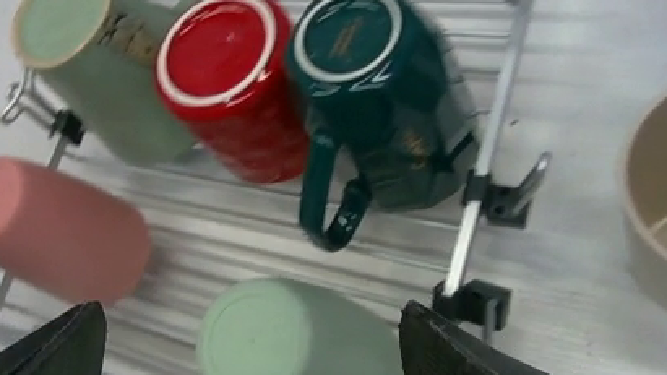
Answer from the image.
If a fog effect that thickens with distance were added to this image, which of the pink cup at (59, 232) or the mint green cup at (304, 362) would stay more clearly visible? -> The mint green cup
Would the camera flash's light be stronger by the time it reached the mint green cup at (304, 362) than at the pink cup at (59, 232)? -> Yes
Would the pink cup at (59, 232) be on the left or right hand side of a person looking over the camera's shoulder? -> Left
Does the pink cup at (59, 232) fall inside the right half of the frame? -> No
Which direction, right or left, would you tug the red cup at (221, 78) to get it farther from the middle of the image? -> Left
